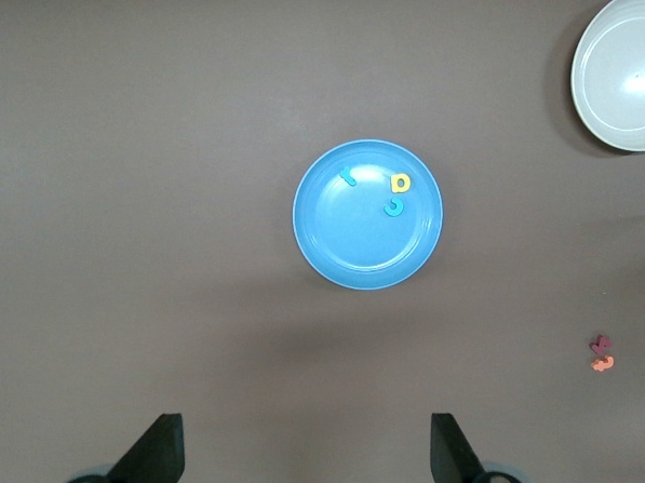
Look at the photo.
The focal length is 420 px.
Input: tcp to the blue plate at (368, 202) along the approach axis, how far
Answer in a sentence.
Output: Along the tool axis, the blue plate sits beyond the tool tip by 41 centimetres.
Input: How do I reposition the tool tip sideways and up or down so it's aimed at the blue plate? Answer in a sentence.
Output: Centering the claw on the blue plate means moving it 6 centimetres right and 11 centimetres up.
